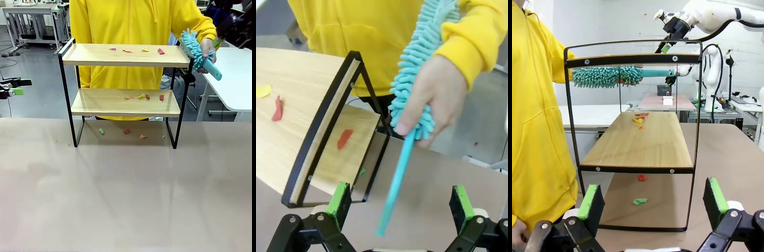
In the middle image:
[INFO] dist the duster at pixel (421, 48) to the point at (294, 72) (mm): 212
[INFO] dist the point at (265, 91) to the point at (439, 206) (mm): 480
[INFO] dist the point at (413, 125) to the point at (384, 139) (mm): 360
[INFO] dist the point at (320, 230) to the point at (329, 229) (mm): 5
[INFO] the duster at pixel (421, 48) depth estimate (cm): 23.3
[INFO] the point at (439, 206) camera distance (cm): 45.7
